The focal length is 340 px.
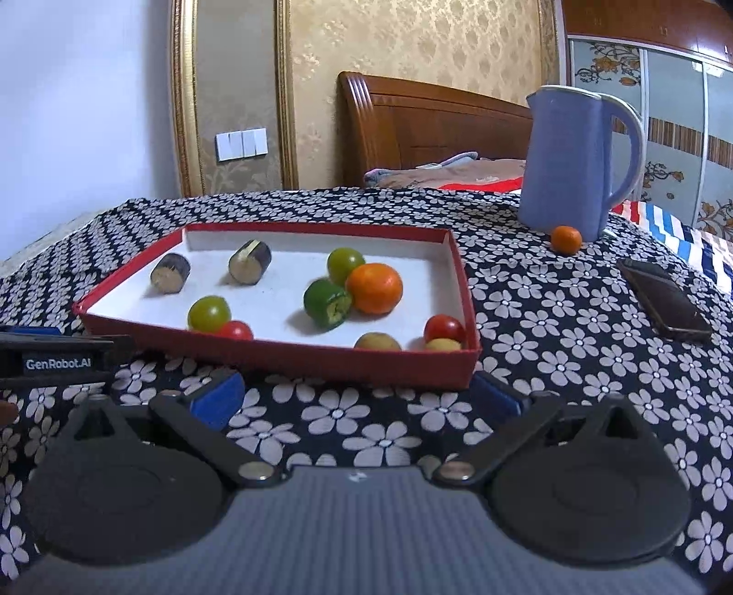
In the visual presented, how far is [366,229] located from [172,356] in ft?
0.746

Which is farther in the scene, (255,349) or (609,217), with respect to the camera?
(609,217)

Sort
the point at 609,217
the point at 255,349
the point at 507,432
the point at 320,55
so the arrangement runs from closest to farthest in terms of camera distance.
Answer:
1. the point at 507,432
2. the point at 255,349
3. the point at 609,217
4. the point at 320,55

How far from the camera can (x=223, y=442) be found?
0.065 m

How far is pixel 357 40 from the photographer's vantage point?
1142mm

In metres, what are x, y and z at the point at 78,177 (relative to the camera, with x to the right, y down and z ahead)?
(-0.878, -0.352, 0.764)

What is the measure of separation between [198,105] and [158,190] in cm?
31.4

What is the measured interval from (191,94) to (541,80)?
2.605m

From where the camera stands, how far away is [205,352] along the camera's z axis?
0.215 metres

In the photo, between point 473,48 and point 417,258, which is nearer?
point 417,258

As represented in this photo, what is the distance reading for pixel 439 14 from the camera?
4.323 feet

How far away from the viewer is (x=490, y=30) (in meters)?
1.568

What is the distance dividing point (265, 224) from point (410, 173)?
3.170 feet

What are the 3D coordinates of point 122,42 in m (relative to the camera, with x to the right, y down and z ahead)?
(-0.752, -0.792, 0.673)

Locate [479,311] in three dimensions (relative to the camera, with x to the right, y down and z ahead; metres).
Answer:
(0.103, 0.018, 0.274)

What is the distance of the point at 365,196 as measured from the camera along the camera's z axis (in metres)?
0.603

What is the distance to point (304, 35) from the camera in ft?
3.313

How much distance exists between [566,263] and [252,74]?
1084mm

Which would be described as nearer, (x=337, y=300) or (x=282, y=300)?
(x=337, y=300)

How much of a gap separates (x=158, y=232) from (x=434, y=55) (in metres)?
1.588

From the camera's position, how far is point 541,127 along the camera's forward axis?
0.428 meters

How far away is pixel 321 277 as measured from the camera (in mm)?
328

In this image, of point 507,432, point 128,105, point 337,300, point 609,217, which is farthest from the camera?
point 128,105
